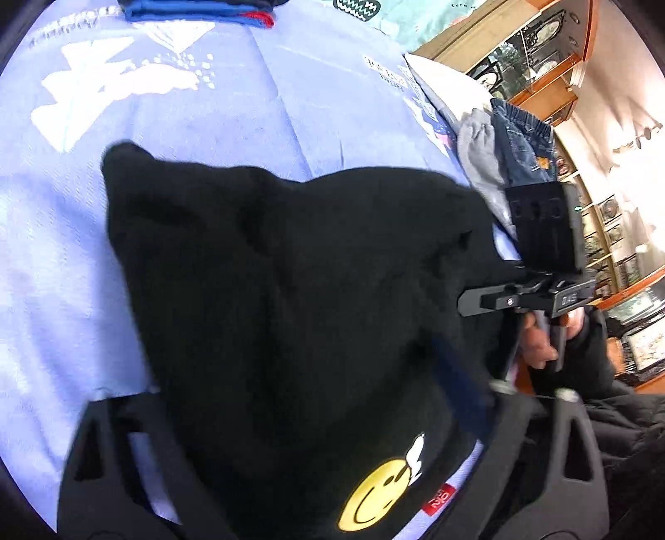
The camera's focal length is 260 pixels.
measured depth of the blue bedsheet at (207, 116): 6.0 in
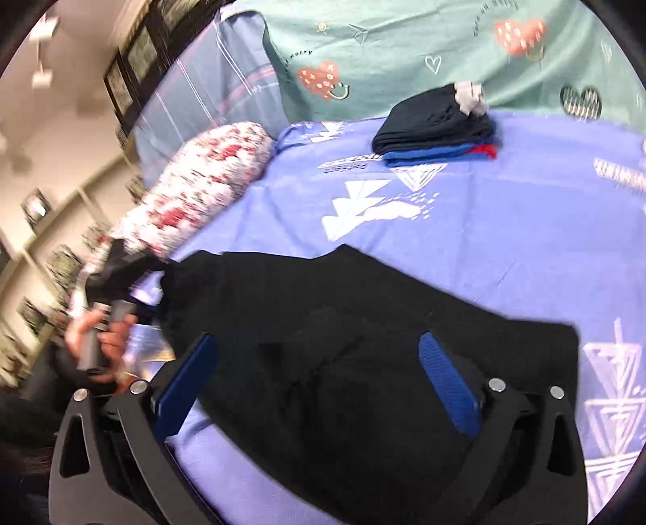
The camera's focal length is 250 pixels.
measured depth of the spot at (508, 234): 9.0 in
